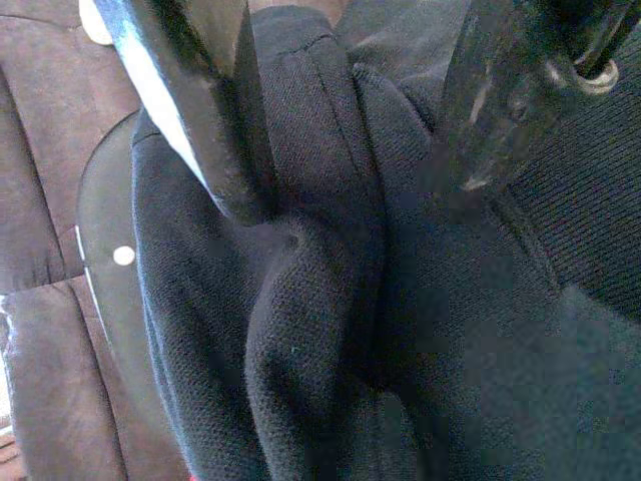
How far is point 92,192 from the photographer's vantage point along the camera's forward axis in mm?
427

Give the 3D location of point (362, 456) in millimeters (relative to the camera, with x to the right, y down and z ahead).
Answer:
(7, 35, 65)

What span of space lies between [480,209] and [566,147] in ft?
0.090

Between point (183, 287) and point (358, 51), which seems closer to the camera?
point (183, 287)

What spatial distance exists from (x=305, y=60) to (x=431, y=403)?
96 millimetres

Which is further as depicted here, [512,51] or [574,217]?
[574,217]

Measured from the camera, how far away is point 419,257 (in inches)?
3.76

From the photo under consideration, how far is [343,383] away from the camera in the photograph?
71 mm

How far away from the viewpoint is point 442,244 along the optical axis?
94 mm

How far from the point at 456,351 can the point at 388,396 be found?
0.020m

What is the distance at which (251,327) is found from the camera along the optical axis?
0.071 m

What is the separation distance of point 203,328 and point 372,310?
0.037m

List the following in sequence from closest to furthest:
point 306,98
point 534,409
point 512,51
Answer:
point 512,51 < point 534,409 < point 306,98

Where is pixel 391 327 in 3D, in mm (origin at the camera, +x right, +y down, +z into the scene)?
(16, 19, 93)

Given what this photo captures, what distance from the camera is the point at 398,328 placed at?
9.3 centimetres

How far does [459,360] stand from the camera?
84 mm

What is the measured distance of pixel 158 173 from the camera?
0.362 feet

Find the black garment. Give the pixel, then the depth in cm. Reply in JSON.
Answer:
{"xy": [311, 332], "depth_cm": 6.9}
